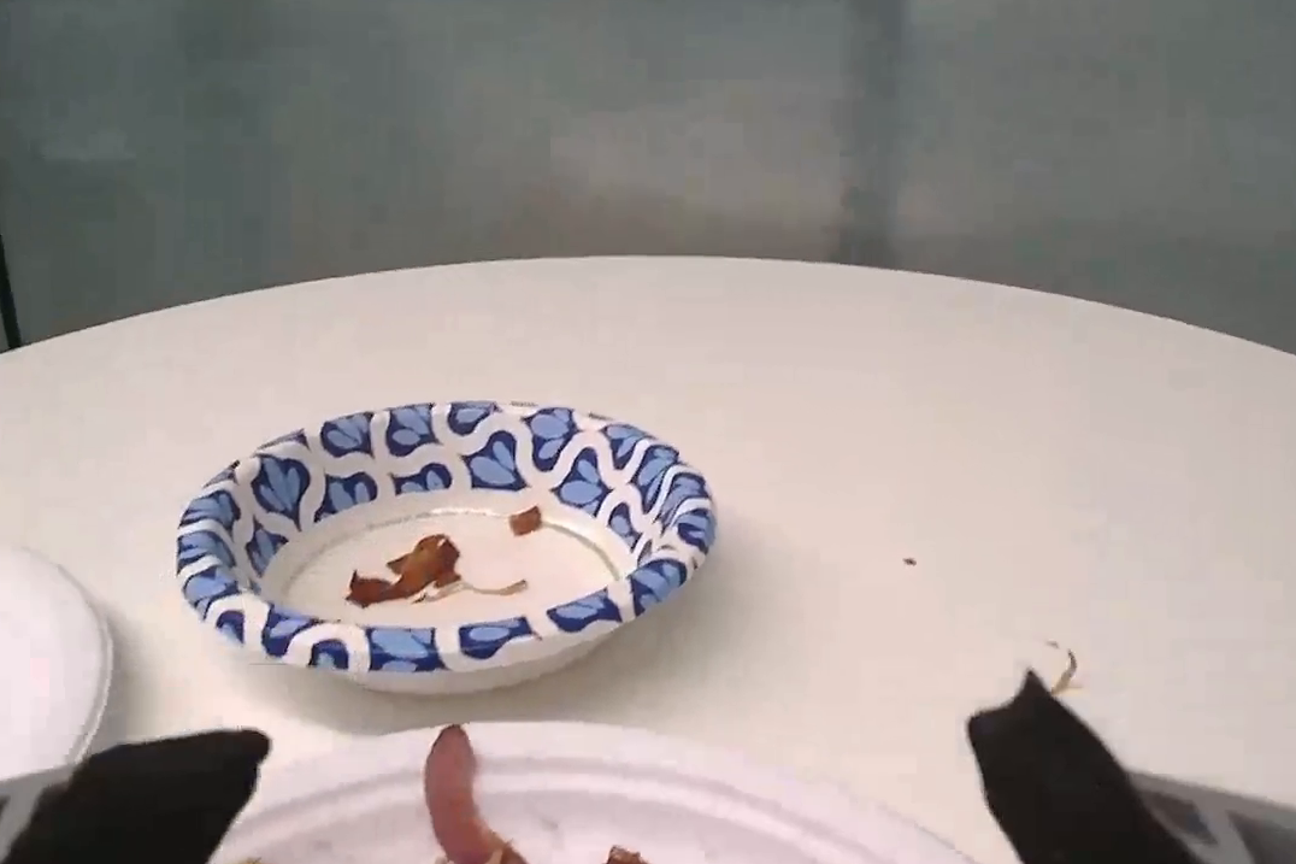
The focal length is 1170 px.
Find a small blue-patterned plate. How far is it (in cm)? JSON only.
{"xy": [579, 518], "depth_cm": 46.1}
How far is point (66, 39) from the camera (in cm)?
109.6
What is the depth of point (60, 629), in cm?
37.4
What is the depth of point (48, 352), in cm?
67.3
